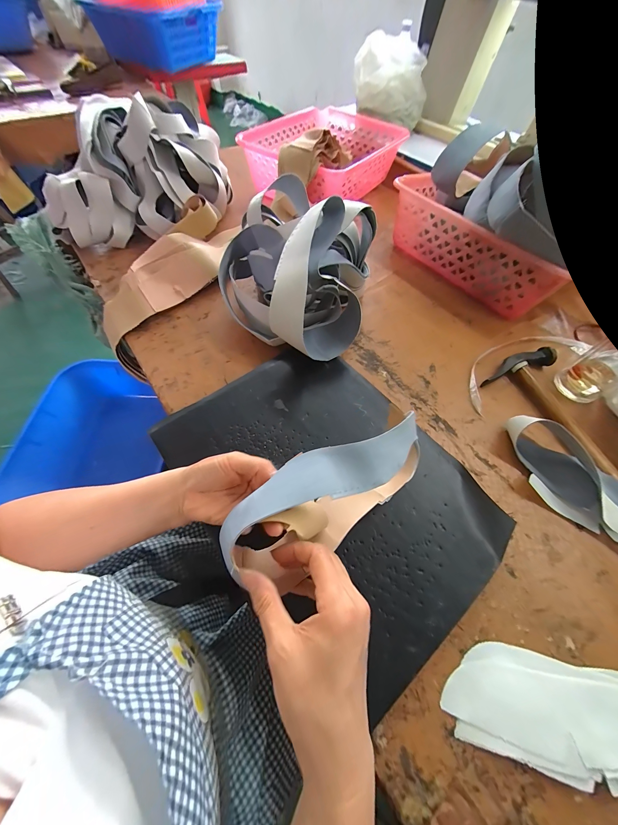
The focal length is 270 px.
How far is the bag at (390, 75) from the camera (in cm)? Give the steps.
Edges: (409, 20), (409, 131)
Real size ≈ 33.6 cm
Size in the image = 131 - 20 = 111 px
Depth = focal length · real size / size in the image = 270 · 33.6 / 111 = 81.7 cm
